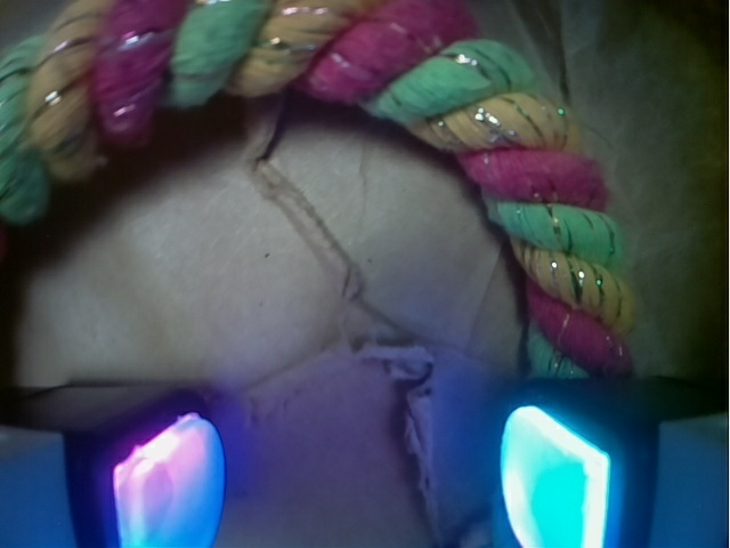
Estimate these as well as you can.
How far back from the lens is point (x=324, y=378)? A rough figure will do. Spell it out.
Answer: seven centimetres
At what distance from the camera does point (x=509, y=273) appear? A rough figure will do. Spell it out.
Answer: seven centimetres
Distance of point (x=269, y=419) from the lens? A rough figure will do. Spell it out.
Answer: seven centimetres
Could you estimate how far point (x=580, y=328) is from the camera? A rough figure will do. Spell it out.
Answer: six centimetres
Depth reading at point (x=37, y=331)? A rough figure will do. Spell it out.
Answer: six centimetres
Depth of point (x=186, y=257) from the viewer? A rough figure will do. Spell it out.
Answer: six centimetres
